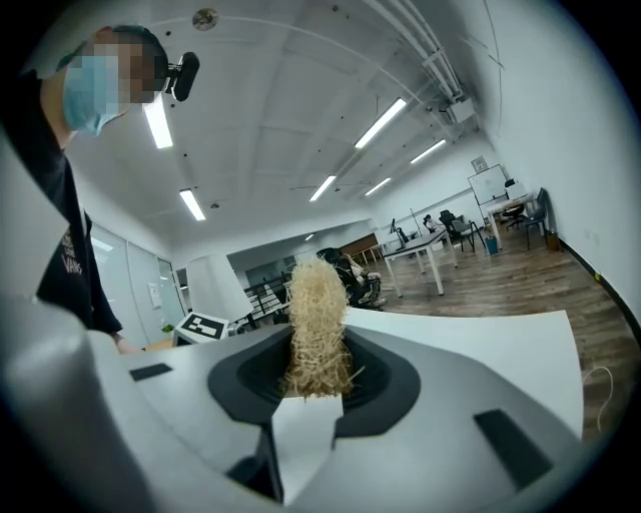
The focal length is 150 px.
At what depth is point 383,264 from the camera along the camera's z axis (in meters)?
5.445

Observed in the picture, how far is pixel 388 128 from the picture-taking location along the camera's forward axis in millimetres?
2943

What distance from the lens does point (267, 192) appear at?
4.439 m

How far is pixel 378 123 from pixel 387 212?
181.88 inches

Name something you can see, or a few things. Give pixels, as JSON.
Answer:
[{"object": "straw-coloured fibre scrubber", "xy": [316, 330]}]

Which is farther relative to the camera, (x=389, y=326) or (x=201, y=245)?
(x=201, y=245)

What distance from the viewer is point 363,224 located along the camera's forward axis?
6458mm

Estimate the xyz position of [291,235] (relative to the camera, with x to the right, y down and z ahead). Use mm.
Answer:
(-902, -536, 5013)

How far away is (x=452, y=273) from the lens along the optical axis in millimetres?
2133

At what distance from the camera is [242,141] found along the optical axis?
2.457 metres

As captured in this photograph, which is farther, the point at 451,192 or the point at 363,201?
the point at 363,201

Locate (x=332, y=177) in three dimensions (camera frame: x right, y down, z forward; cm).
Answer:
(31.9, -178.7, 342.7)

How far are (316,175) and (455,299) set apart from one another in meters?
4.590

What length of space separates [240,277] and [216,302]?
5.182m

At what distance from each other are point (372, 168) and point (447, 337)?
5755mm

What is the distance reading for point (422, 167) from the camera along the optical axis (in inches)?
175.69

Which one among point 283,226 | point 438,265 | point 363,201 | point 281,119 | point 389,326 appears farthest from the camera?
point 363,201

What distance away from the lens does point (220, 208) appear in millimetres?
4092
